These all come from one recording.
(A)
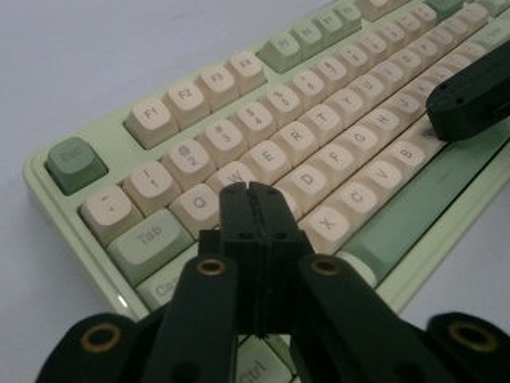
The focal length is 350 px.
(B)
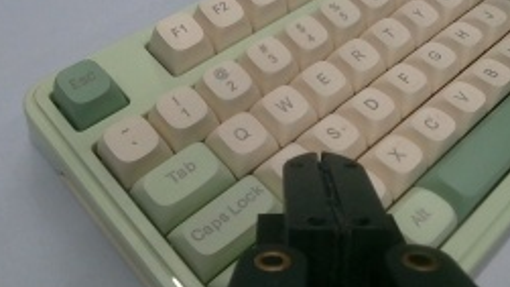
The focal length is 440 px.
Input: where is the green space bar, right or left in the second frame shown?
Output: right
